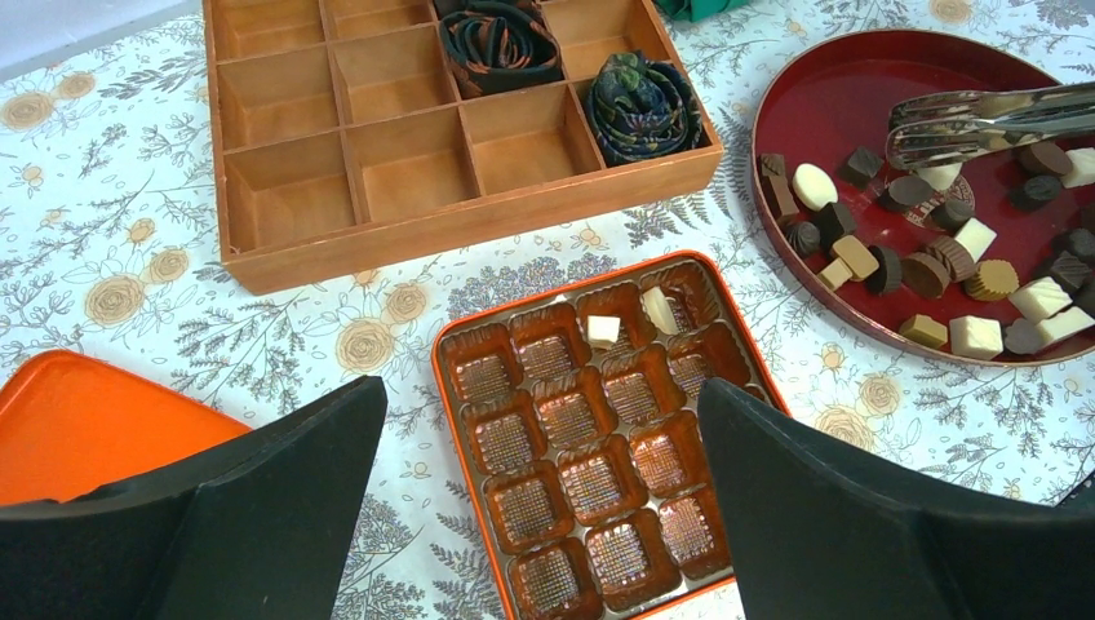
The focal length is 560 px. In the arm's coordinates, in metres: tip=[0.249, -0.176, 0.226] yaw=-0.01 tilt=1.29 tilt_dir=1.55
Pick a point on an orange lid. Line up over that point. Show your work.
Orange lid: at (97, 425)
Where the gripper would land: (537, 485)
Gap right in the picture ≈ -0.280 m
Gap up in the picture ≈ 0.034 m
Picture right, in the arm's axes = (cos(yaw), sin(yaw)) = (cos(-0.01), sin(-0.01)) = (1.000, -0.010)
Picture up, in the arm's axes = (-sin(yaw), cos(yaw)) = (0.010, 1.000)
Move = gap right × picture right + gap up × picture up = -0.280 × (1.000, -0.010) + 0.034 × (0.010, 1.000) = (-0.280, 0.037) m
Goal = tip + move = (0.249, -0.176) + (-0.280, 0.037) = (-0.031, -0.139) m
Length of the move = √((-0.280)² + 0.037²) = 0.282 m
Already lined up (within 0.02 m)? 0.282 ≥ 0.02, so no
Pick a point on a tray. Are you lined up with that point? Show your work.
Tray: at (377, 171)
Where the gripper would land: (537, 485)
Gap right in the picture ≈ -0.125 m
Gap up in the picture ≈ 0.232 m
Picture right, in the arm's axes = (cos(yaw), sin(yaw)) = (cos(-0.01), sin(-0.01)) = (1.000, -0.010)
Picture up, in the arm's axes = (-sin(yaw), cos(yaw)) = (0.010, 1.000)
Move = gap right × picture right + gap up × picture up = -0.125 × (1.000, -0.010) + 0.232 × (0.010, 1.000) = (-0.123, 0.233) m
Goal = tip + move = (0.249, -0.176) + (-0.123, 0.233) = (0.126, 0.057) m
Length of the move = √((-0.123)² + 0.233²) = 0.263 m
Lined up (within 0.02 m)? 0.263 ≥ 0.02, so no
